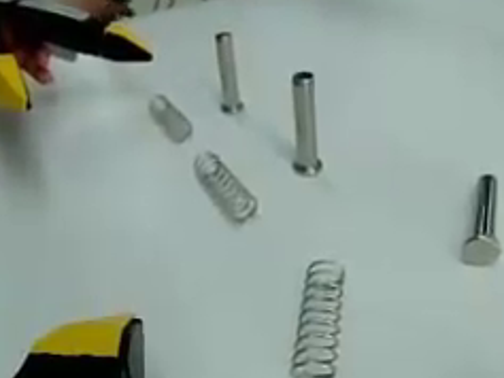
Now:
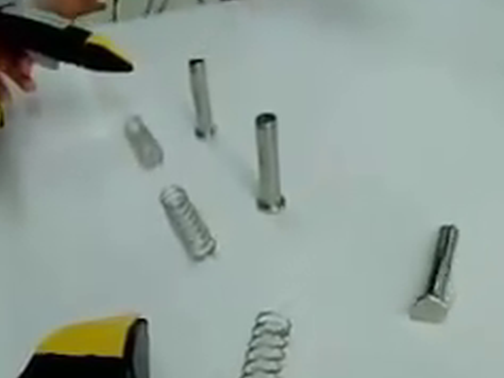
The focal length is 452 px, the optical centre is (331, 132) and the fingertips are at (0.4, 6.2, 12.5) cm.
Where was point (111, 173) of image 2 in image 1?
[138, 150]
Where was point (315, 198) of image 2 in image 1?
[351, 160]
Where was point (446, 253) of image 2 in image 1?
[489, 201]
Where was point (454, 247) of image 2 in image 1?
[495, 196]
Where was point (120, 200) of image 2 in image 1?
[148, 177]
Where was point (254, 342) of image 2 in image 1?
[308, 292]
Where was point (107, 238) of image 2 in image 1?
[140, 210]
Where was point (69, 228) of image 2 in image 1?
[98, 203]
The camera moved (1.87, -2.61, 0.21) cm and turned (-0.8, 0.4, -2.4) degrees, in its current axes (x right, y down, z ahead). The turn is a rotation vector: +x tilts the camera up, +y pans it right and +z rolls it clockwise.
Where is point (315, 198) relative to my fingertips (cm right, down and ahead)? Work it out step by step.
Same point in image 1: (351, 160)
Lens distortion: small
With the camera's turn undone = (351, 160) rotated by (0.8, -0.4, 2.4) degrees = (347, 154)
Parallax in y = 154 - 198 = -44 px
Pixels from centre = 154 - 132 = 22 px
Depth = (focal length * move down - pixels from centre * move ahead) / parallax = (452 * (-2.61) - 22 * 0.21) / (-44) = (-1179.72 - 4.62) / (-44) = -1184.34 / (-44) = 26.9 cm
Right of the camera = (x - centre x) * depth / focal length = (315 - 331) * 26.9 / 452 = -1.0 cm
Down from the camera = (y - centre y) * depth / focal length = (198 - 132) * 26.9 / 452 = 3.9 cm
From the fingertips = (right, down, depth) - fingertips = (-1.0, 3.9, 26.9) - (0.4, 6.2, 12.5) = (-1.4, -2.3, 14.4) cm
Would the fingertips close on that exact spot? no
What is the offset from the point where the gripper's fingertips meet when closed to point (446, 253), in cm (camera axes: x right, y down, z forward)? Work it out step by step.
Same point in image 1: (489, 201)
Lens distortion: small
With the camera's turn undone = (489, 201) rotated by (0.8, -0.4, 2.4) degrees = (482, 201)
Parallax in y = 201 - 253 = -52 px
Pixels from centre = 201 - 132 = 69 px
Depth = (focal length * move down - pixels from centre * move ahead) / parallax = (452 * (-2.61) - 69 * 0.21) / (-52) = (-1179.72 - 14.49) / (-52) = -1194.21 / (-52) = 23.0 cm
Right of the camera: about 6.1 cm
Down from the camera: about 6.5 cm
From the fingertips = (right, down, depth) - fingertips = (6.1, 6.5, 23.0) - (0.4, 6.2, 12.5) = (5.7, 0.3, 10.5) cm
Would the fingertips close on that exact spot? no
